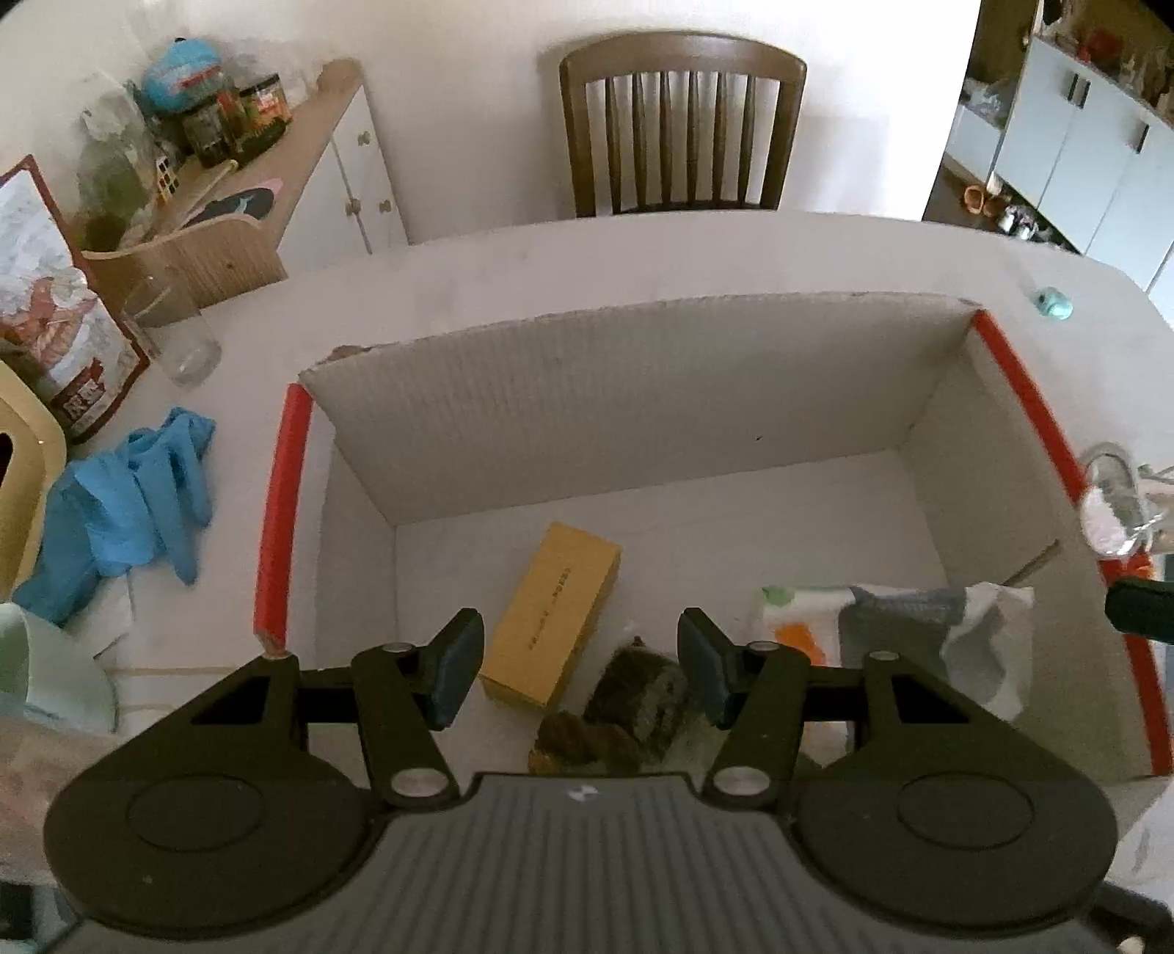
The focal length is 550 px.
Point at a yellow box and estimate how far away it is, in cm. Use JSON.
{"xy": [552, 614], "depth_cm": 19.9}
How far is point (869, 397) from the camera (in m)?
0.223
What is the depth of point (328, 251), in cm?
51.9
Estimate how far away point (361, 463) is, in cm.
21.2
